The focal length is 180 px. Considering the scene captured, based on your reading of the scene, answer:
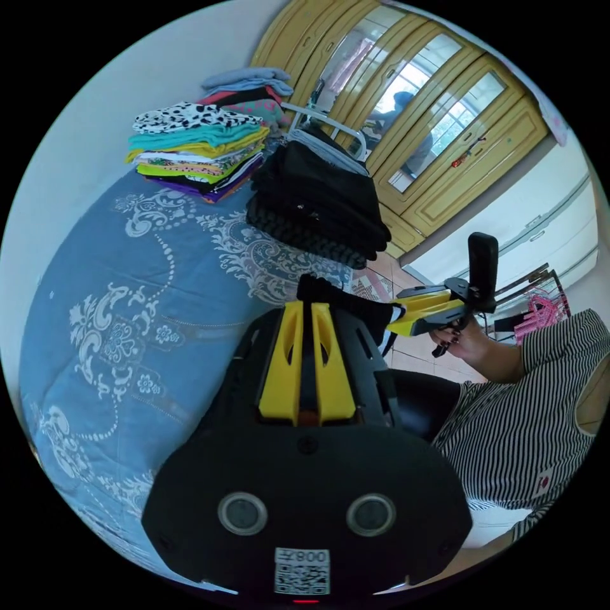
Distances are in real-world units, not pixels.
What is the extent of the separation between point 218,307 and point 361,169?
0.676m

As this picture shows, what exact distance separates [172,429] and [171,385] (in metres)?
0.083

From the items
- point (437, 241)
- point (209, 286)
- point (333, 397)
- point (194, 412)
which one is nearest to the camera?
point (333, 397)

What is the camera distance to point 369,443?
0.046m

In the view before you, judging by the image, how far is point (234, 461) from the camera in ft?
0.133

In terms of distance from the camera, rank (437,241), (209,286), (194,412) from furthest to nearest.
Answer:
(437,241) → (209,286) → (194,412)

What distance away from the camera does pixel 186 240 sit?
371 millimetres

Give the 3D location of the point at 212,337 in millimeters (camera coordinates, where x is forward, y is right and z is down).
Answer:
(316, -188, 52)

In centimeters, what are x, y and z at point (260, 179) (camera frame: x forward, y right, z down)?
(35.0, -11.8, -31.6)

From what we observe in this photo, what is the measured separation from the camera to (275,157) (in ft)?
1.143

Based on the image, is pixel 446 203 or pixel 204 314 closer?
pixel 204 314

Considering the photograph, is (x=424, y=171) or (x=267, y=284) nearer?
(x=267, y=284)

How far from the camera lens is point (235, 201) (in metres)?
0.474

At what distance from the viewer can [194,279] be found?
1.131 feet

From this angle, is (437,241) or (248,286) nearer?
(248,286)

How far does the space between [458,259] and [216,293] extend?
207.5 centimetres

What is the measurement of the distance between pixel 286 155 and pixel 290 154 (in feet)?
0.036

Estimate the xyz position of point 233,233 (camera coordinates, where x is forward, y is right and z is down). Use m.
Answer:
(0.426, -0.202, -0.207)

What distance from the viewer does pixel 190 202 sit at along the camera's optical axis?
1.371 feet

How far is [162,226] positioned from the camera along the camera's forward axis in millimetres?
358

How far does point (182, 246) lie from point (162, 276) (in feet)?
0.303

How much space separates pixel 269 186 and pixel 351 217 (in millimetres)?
214

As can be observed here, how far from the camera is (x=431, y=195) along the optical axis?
3.339 ft
